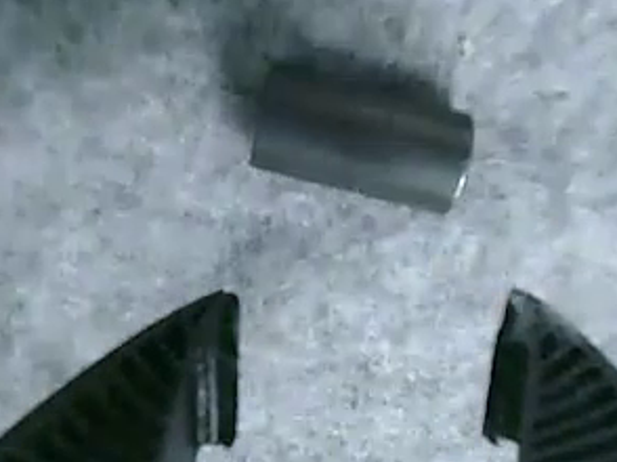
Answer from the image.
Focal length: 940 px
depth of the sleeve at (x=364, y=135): 0.150 metres
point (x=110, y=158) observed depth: 0.166 metres
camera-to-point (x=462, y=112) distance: 0.162 metres
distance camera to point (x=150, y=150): 0.165 metres
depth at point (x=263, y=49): 0.159 metres
